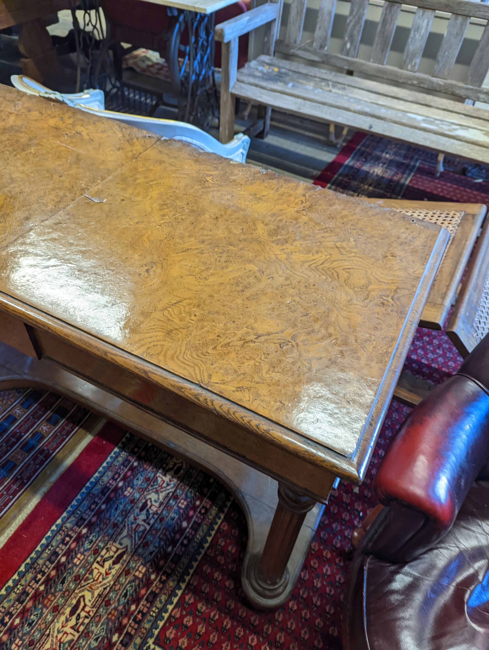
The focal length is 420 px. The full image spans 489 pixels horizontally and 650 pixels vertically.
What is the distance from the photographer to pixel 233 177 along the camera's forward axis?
41.7 inches

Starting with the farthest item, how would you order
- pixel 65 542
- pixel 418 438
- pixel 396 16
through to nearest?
1. pixel 396 16
2. pixel 65 542
3. pixel 418 438

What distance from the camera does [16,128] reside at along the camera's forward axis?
116 centimetres

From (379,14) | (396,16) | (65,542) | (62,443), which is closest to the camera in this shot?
(65,542)

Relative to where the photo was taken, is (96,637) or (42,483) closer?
(96,637)

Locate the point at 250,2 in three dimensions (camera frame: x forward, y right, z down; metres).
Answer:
(2.77, 0.04, -2.11)

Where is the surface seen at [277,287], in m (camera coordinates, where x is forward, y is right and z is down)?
(0.80, 0.06, -0.07)

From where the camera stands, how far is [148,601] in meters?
1.10

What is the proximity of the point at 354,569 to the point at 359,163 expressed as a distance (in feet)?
8.20

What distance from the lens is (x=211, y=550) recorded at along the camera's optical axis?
3.92 ft

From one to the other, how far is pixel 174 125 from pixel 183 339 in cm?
86

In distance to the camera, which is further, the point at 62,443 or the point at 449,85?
the point at 449,85

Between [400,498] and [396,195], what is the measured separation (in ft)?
7.27

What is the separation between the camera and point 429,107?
215 centimetres

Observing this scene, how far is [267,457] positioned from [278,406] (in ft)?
0.37

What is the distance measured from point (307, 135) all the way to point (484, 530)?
9.27 ft

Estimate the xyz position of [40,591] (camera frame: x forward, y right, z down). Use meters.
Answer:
(1.10, -0.53, 0.69)

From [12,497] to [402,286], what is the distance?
125 cm

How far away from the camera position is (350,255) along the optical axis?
872 mm

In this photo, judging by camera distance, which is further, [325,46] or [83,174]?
[325,46]

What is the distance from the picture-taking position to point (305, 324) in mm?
740

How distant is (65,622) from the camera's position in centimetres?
106

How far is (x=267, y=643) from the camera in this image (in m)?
1.05
